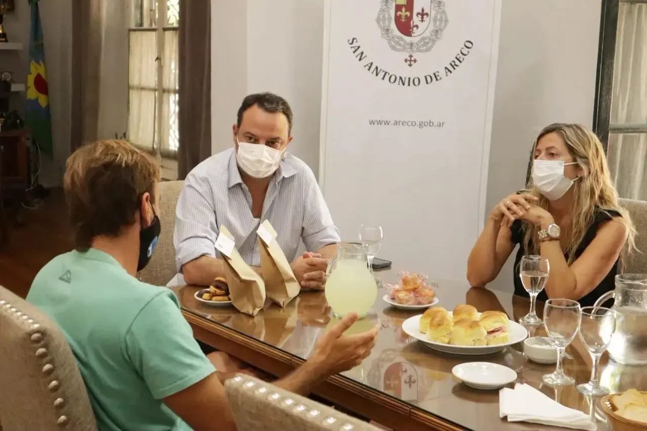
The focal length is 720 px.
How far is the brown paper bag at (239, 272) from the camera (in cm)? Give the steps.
Edge pixels: (224, 226), (250, 315)
True span ≈ 23.7 cm
Span in pixels = √((250 − 224)² + (315 − 226)²) = 93 px
Distance from the camera = focal length × true span / span in pixels = 720 × 23.7 / 93 = 183.5 cm
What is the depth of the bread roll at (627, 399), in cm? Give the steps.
Edge pixels: (612, 400), (646, 396)
True span ≈ 5.9 cm
Span in pixels = √((646 − 612)² + (400 − 396)²) = 34 px
Distance from the camera = focal length × true span / span in pixels = 720 × 5.9 / 34 = 124.9 cm
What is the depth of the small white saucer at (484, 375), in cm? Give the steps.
Edge pixels: (453, 375), (517, 375)
True span ≈ 12.4 cm
Span in pixels = 517 − 453 = 64 px
Distance from the camera = focal length × true span / span in pixels = 720 × 12.4 / 64 = 139.5 cm
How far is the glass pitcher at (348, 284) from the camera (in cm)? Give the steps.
Edge pixels: (343, 242), (343, 317)
True span ≈ 18.4 cm
Span in pixels = 317 − 242 = 75 px
Distance from the camera = focal length × true span / span in pixels = 720 × 18.4 / 75 = 176.6 cm
